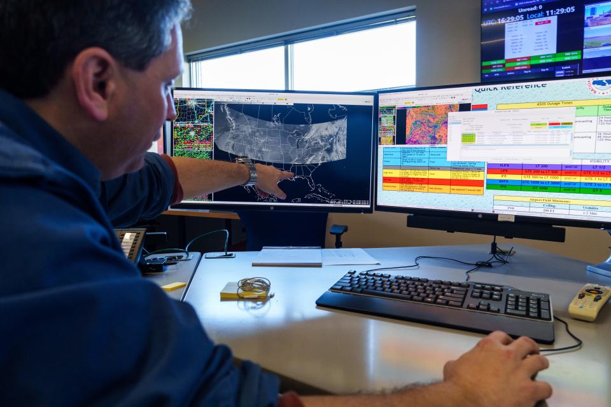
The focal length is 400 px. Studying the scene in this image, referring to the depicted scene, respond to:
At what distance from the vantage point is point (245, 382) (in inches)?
18.6

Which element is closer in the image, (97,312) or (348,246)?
(97,312)

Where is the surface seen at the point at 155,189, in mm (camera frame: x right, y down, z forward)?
(-437, -40, 1156)

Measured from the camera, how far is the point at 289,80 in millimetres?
3398

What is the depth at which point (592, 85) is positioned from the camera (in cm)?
102

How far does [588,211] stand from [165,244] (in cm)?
371

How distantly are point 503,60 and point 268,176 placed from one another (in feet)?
5.79

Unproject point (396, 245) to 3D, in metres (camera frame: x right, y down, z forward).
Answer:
(0.64, 0.30, 2.81)

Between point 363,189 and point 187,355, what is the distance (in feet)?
3.25

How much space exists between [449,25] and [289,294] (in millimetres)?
2226

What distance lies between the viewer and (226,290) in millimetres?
966

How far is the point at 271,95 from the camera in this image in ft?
4.39

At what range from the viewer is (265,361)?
66 cm

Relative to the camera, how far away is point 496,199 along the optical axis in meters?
1.17

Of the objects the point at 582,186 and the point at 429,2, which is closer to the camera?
the point at 582,186

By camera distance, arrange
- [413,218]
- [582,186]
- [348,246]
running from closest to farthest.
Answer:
[582,186]
[413,218]
[348,246]

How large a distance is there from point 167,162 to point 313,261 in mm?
555

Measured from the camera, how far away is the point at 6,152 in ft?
1.25

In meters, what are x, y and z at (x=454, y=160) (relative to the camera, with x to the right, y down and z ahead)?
(0.45, -0.13, 1.21)

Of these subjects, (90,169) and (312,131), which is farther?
(312,131)

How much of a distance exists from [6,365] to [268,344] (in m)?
0.44

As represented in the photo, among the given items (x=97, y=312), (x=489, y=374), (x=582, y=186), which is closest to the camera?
(x=97, y=312)

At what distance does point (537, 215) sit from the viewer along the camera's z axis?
1.11 meters
